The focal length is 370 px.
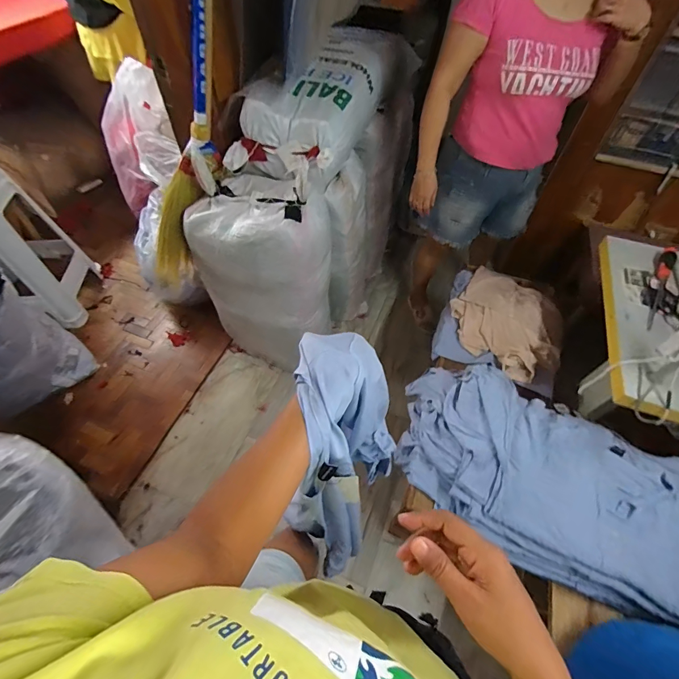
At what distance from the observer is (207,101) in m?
1.09

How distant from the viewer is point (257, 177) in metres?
1.21

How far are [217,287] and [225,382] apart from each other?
1.384ft

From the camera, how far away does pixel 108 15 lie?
1886mm

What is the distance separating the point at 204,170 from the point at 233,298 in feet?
1.70

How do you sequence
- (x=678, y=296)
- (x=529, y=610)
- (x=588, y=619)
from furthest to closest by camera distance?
(x=678, y=296) > (x=588, y=619) > (x=529, y=610)

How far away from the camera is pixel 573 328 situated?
1524mm

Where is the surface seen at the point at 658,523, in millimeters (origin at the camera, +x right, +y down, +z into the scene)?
(661, 382, 756)

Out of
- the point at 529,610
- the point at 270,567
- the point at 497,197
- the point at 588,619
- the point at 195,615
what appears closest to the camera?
the point at 195,615

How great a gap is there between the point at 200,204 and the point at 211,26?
1.511ft

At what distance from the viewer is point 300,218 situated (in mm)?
1017

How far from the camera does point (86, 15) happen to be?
6.086 feet

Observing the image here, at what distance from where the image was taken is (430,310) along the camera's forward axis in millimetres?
1747

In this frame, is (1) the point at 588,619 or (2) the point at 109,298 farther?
(2) the point at 109,298

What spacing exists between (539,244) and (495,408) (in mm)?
1194

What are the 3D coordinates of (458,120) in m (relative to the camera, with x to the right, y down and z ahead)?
(0.371, -0.685, 1.140)

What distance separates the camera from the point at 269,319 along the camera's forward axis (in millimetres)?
1459

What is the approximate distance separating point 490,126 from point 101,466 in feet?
5.85

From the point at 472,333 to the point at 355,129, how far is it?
0.79m

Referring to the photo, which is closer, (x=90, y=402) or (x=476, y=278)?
(x=476, y=278)

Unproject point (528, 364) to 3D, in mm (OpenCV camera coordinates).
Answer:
(557, 75, 1078)

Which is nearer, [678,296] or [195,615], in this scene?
[195,615]

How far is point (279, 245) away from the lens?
3.512 feet
